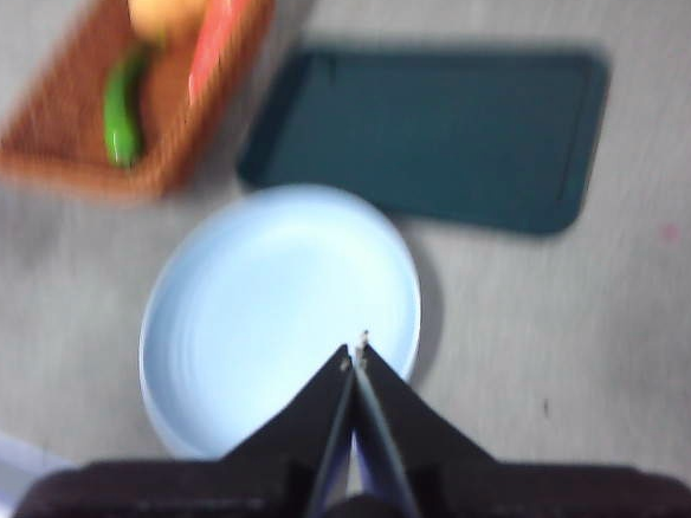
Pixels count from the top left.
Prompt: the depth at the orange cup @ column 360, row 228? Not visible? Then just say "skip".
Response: skip

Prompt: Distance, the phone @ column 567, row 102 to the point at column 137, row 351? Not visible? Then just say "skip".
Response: skip

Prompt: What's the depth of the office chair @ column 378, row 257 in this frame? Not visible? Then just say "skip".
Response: skip

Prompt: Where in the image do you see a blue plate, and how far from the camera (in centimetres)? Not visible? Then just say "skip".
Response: column 263, row 304, 39.3 centimetres

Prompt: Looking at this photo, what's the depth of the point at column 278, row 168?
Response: about 43.6 centimetres

